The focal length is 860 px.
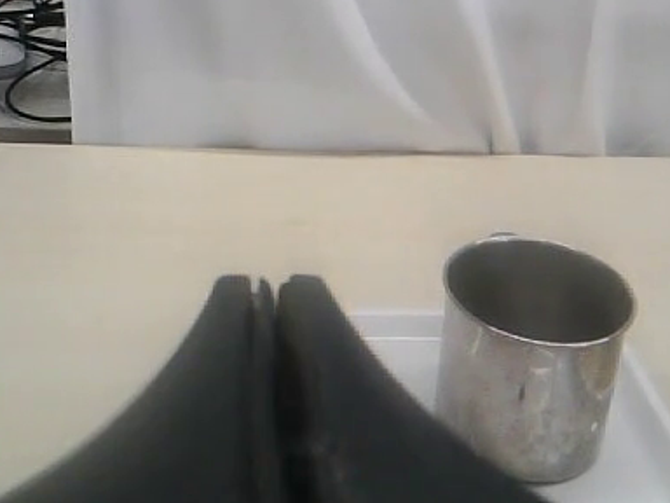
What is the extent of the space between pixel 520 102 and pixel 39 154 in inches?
15.45

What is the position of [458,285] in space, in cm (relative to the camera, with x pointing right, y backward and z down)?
(5.8, -41.9, 1.6)

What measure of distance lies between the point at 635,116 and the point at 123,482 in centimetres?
70.4

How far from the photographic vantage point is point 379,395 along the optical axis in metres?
0.09

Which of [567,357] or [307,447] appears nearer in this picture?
[307,447]

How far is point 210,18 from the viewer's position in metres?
0.64

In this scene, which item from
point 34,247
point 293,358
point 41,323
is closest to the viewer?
point 293,358

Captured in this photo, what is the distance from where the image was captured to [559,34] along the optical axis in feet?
2.16

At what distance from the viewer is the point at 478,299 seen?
0.43m

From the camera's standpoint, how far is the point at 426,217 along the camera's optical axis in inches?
24.51

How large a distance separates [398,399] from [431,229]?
1.723ft

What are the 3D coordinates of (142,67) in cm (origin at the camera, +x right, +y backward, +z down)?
(-15.2, -65.8, -14.4)

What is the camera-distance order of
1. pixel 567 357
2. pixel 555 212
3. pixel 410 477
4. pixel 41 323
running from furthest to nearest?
pixel 555 212 > pixel 41 323 > pixel 567 357 > pixel 410 477

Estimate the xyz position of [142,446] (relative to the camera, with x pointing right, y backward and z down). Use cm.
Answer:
(-1.6, -7.4, 1.6)

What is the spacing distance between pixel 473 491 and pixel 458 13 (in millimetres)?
608

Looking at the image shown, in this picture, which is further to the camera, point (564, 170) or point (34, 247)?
point (564, 170)

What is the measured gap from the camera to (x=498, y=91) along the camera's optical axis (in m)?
0.68

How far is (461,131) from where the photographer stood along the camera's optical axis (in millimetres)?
705

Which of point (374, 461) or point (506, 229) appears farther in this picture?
point (506, 229)

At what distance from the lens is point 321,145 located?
0.70 m

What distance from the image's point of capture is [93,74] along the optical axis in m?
0.66

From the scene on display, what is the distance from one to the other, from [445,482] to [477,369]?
32.7 centimetres

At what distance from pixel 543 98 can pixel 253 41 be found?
9.32 inches
